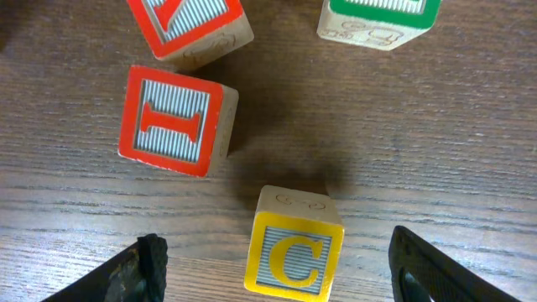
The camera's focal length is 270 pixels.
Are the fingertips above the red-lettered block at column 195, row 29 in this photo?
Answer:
No
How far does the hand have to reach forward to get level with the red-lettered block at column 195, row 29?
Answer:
2.0cm
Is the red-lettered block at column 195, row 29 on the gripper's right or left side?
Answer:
Left
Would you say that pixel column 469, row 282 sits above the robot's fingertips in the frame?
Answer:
No
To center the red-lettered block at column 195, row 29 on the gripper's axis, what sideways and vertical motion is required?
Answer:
Left 2.2cm / up 6.9cm
